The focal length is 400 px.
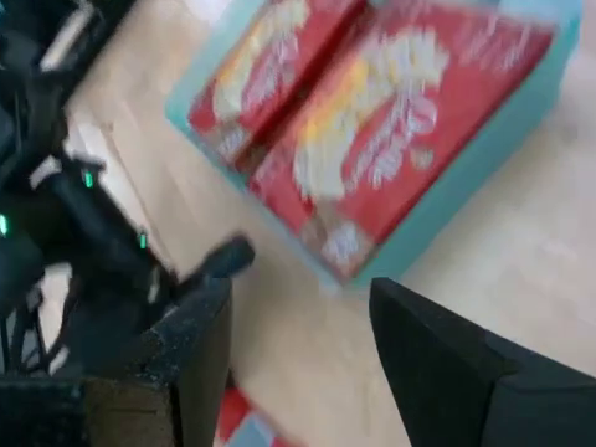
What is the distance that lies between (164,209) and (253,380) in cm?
20.9

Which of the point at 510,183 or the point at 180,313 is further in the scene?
the point at 510,183

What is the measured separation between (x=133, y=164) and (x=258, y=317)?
27.1 cm

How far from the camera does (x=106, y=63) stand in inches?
22.97

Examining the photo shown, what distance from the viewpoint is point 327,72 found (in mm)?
266

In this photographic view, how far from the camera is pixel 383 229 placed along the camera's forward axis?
0.218 m

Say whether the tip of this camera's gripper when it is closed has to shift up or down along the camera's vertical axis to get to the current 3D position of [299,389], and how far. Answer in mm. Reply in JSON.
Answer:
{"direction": "down", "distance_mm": 101}

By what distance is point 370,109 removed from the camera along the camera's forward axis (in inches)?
9.52

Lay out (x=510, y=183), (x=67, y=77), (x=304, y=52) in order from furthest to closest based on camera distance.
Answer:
(x=67, y=77)
(x=304, y=52)
(x=510, y=183)

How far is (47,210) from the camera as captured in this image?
239mm

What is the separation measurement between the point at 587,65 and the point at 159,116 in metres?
0.406

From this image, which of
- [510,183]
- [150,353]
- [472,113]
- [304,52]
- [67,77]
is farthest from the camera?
[67,77]

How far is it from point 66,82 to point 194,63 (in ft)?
1.230

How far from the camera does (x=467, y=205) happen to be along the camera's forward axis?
0.873 ft

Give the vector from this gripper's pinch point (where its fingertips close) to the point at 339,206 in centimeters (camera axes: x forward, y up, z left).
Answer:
(12.5, 2.9, -2.3)

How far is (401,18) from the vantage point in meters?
0.246

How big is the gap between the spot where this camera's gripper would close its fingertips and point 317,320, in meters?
0.198

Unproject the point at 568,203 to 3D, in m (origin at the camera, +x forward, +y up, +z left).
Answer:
(0.239, 0.011, -0.151)

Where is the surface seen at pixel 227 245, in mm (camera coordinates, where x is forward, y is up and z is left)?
(301, -16, 54)

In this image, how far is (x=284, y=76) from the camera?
0.299 meters

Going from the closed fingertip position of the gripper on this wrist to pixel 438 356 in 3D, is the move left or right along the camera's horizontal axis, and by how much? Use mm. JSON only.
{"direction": "right", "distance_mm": 25}

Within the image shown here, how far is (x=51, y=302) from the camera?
495 millimetres

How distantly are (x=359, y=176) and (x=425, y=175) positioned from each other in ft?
0.119

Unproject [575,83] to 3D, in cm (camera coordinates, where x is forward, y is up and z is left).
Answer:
(25.4, 8.3, -16.4)

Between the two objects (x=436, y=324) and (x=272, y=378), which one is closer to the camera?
(x=436, y=324)

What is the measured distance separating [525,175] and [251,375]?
237 mm

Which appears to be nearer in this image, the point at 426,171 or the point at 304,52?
the point at 426,171
